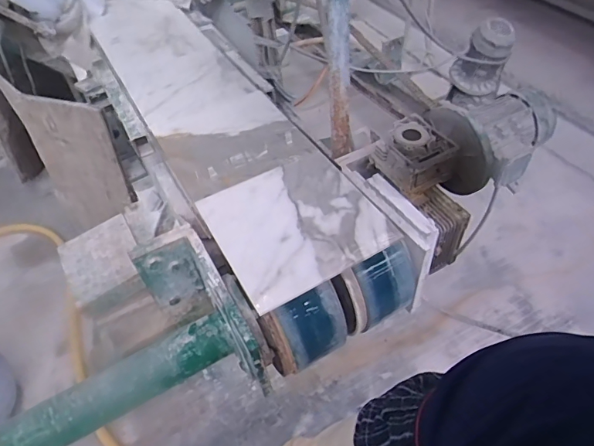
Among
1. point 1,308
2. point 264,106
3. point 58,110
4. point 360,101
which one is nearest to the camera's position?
point 264,106

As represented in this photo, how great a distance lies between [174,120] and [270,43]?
33.9cm

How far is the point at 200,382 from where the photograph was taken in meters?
1.420

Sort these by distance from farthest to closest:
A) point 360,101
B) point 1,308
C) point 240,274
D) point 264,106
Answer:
1. point 360,101
2. point 1,308
3. point 264,106
4. point 240,274

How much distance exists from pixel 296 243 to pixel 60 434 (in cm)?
50.6

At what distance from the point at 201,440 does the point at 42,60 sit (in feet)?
4.726

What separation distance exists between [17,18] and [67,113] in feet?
1.249

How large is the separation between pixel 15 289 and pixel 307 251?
1.349 m

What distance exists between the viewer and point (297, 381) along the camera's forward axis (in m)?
1.409

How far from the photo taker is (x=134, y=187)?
1480mm

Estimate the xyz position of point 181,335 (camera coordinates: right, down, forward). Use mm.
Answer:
(-214, 207, 825)

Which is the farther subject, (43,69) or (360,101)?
(360,101)

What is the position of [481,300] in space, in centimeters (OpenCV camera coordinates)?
(66.0, 27.6, 154.0)

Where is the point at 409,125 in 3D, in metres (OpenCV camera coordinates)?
(0.239, -0.207, 0.916)

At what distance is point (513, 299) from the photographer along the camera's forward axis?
5.028 ft

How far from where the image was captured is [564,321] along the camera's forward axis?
1476mm

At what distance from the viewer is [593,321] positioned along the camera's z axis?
1490 millimetres

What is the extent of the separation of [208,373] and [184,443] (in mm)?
205

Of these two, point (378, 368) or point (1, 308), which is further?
point (1, 308)

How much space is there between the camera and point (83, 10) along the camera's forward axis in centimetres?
148.0

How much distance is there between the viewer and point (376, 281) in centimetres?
82.5

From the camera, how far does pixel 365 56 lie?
224.1 centimetres

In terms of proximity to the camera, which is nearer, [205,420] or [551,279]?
[205,420]
